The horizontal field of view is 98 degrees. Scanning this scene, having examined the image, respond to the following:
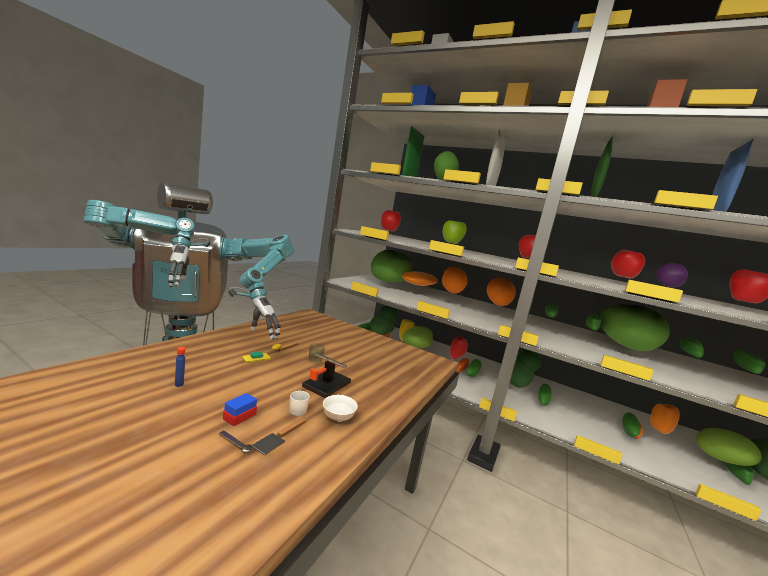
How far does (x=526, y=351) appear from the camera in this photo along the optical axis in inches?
92.61

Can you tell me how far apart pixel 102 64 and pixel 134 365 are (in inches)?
266.55

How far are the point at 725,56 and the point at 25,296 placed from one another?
5741 millimetres

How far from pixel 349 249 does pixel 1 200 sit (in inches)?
197.05

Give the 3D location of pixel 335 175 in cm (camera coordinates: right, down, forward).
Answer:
(-36.2, -83.9, 249.3)

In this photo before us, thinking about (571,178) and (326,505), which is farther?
(571,178)

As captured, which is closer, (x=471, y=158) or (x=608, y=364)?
(x=608, y=364)

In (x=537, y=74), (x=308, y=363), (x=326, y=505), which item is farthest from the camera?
(x=537, y=74)

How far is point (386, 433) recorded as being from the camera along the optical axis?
1.041 meters

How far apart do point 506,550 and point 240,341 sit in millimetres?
1566

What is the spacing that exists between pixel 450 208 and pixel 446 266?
1.786ft

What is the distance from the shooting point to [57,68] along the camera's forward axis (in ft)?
16.224

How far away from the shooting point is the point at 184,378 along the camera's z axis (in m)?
1.139

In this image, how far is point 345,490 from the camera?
85.3 cm

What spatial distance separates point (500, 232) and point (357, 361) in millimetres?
2009

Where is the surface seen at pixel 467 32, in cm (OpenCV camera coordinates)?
(67.1, -205.2, 268.5)

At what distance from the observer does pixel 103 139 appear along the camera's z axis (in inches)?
220.86

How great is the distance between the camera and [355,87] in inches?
94.75

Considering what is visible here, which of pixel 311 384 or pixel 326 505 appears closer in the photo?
pixel 326 505

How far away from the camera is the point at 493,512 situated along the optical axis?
1764mm

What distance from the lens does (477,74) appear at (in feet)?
7.684

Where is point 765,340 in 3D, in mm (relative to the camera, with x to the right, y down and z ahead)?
(2530, 348, 2217)

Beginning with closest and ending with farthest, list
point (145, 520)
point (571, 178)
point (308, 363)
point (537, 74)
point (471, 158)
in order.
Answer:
point (145, 520) → point (308, 363) → point (537, 74) → point (571, 178) → point (471, 158)
